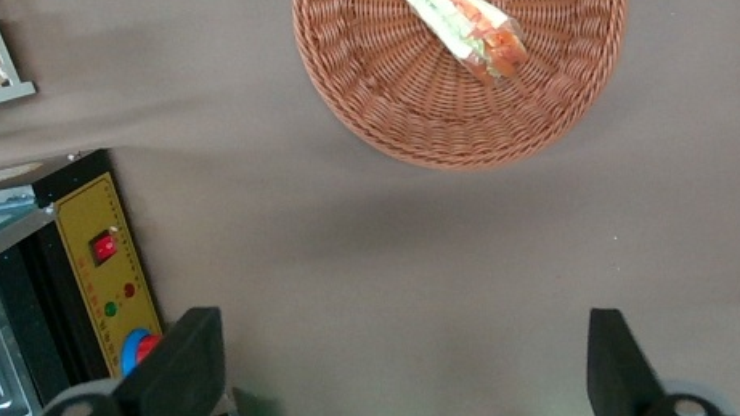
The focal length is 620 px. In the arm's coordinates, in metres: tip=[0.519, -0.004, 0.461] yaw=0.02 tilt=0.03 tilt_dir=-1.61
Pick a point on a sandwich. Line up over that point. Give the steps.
Sandwich: pixel (456, 7)
Going straight down, the gripper lands at: (442, 81)
Gap right in the picture ≈ 0.014 m
Gap up in the picture ≈ 0.073 m
Picture right, in the arm's axes = (cos(yaw), sin(yaw)) = (cos(0.02), sin(0.02)) = (1.000, 0.020)
Picture up, in the arm's axes = (-sin(yaw), cos(yaw)) = (-0.020, 1.000)
Move = gap right * picture right + gap up * picture up = 0.014 * (1.000, 0.020) + 0.073 * (-0.020, 1.000) = (0.013, 0.073) m
Goal = tip + move = (0.519, -0.004) + (0.013, 0.073) = (0.532, 0.069) m
Length of the move = sqrt(0.013^2 + 0.073^2) = 0.074 m
Already lined up (within 0.02 m)? 0.074 >= 0.02, so no
